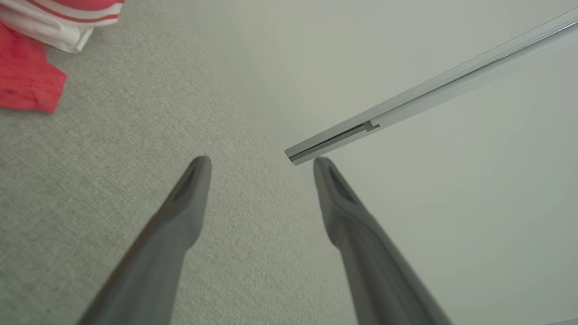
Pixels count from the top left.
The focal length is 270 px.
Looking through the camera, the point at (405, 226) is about 88.8 cm away.
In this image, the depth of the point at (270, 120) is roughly 73.8 cm.
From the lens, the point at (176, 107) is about 24.9 cm away.
